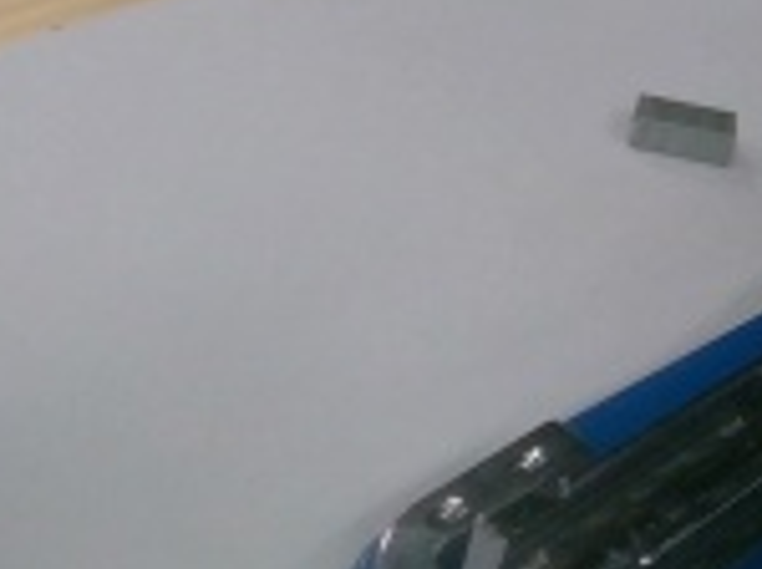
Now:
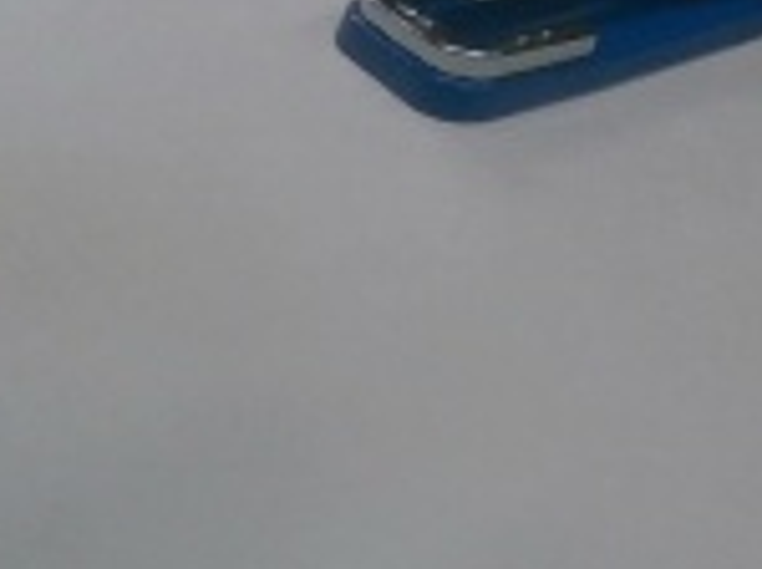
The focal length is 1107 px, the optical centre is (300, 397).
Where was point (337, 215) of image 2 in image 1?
out of view
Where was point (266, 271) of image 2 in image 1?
out of view
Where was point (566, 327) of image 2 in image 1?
out of view
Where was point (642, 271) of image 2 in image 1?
out of view
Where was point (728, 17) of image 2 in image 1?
out of view
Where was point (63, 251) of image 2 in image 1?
out of view
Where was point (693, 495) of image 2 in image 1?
out of view
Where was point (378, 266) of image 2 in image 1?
out of view
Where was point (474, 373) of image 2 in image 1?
out of view
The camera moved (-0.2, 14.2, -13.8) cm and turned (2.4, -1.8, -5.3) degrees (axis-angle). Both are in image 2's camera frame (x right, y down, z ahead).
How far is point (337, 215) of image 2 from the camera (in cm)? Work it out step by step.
Same point in image 1: out of view, so can't triangulate
Estimated depth: about 24.5 cm
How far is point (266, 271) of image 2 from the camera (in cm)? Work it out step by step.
Same point in image 1: out of view, so can't triangulate
Estimated depth: about 22.9 cm
